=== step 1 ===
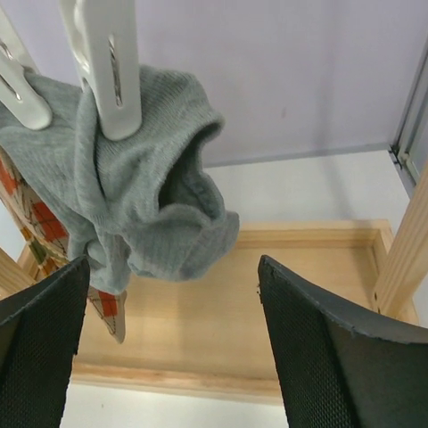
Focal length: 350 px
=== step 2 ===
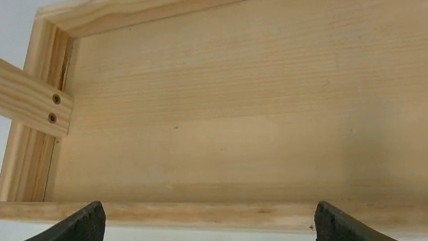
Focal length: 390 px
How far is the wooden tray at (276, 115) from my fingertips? approximately 202 millimetres
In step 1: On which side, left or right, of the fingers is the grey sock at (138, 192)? left
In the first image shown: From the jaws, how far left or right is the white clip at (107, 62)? 19 millimetres to the left
